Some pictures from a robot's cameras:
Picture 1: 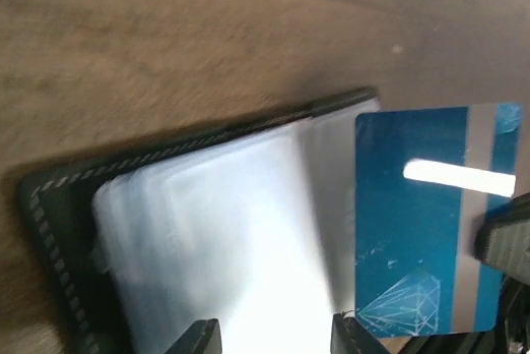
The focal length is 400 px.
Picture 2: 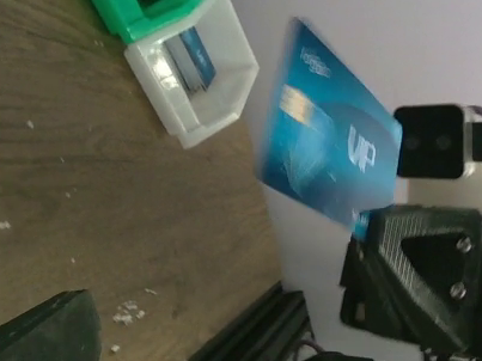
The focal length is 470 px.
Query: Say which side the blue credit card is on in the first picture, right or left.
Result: right
